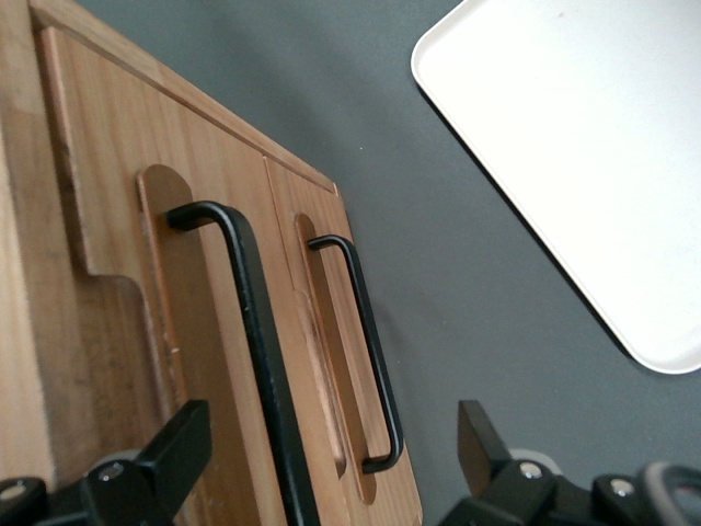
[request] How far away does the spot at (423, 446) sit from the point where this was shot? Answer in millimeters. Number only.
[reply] 413
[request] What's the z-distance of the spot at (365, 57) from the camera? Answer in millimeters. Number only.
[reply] 441
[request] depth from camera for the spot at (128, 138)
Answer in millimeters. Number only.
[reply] 165
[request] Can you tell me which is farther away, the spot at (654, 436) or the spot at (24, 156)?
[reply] spot at (654, 436)
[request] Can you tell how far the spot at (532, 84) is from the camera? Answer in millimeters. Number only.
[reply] 388
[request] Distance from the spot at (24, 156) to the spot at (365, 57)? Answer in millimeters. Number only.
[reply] 383
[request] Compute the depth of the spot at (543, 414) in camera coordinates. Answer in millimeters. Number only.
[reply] 381
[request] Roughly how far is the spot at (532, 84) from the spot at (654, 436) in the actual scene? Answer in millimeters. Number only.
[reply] 327
